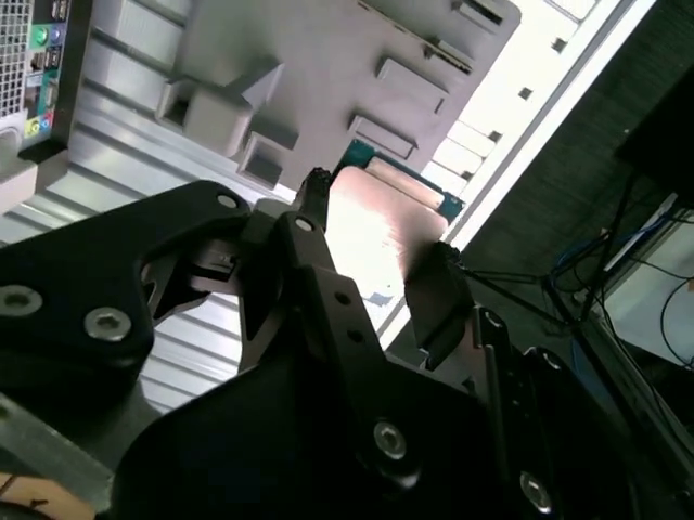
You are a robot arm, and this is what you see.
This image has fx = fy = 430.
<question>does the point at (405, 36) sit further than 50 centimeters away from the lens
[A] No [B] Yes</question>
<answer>[A]</answer>
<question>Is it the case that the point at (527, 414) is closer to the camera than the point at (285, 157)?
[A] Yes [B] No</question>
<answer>[A]</answer>
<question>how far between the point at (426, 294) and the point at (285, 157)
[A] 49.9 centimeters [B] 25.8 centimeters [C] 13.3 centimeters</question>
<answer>[B]</answer>
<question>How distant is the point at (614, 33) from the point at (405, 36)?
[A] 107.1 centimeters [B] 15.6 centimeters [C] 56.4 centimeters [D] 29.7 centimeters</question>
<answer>[B]</answer>
